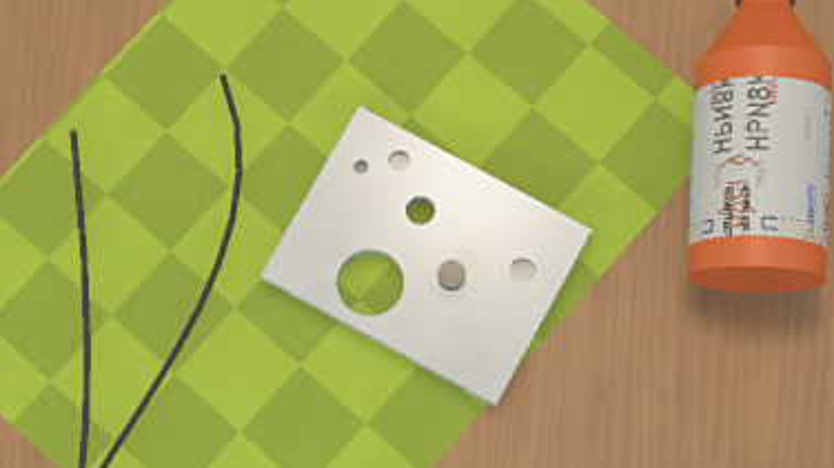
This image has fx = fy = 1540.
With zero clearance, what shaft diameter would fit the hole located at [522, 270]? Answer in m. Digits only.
0.014

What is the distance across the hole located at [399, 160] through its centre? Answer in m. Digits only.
0.011

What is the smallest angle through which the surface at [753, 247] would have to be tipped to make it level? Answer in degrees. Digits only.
13

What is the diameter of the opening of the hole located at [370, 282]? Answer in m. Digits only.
0.035

